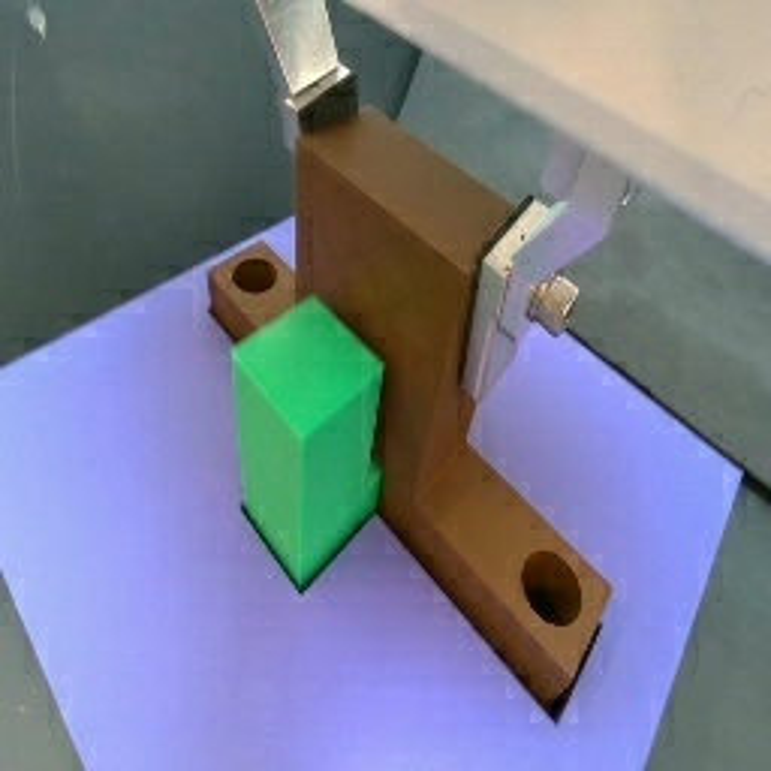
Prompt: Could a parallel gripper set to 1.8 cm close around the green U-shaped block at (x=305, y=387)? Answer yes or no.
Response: no

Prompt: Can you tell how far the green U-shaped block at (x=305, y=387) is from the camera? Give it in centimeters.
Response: ~12.1 cm

